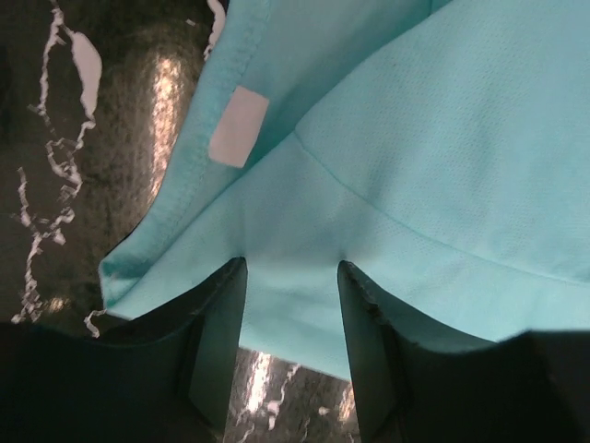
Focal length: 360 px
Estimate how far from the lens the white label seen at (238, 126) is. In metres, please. roughly 0.133 metres
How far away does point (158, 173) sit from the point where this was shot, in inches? roughly 5.5 inches
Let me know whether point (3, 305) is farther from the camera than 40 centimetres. no
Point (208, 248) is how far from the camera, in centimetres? roughly 15.2 centimetres
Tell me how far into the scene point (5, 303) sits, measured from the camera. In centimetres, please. roughly 16.5 centimetres
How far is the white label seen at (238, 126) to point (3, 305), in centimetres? roughly 14.1 centimetres
